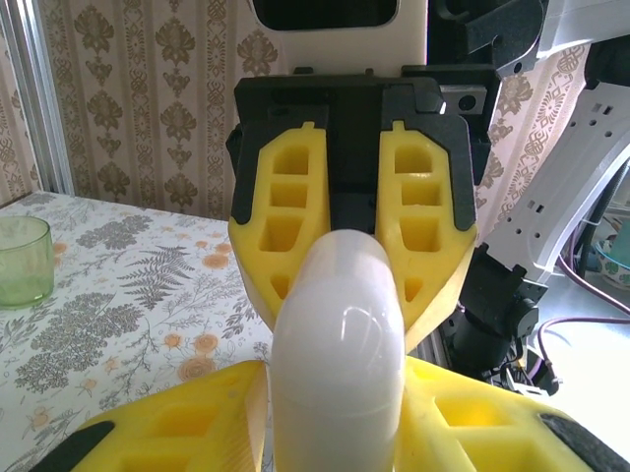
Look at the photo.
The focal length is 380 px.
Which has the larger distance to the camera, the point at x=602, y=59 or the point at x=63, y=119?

the point at x=63, y=119

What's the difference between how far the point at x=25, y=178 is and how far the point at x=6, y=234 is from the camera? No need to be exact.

approximately 26 centimetres

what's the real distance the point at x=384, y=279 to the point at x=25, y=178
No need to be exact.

approximately 87 centimetres

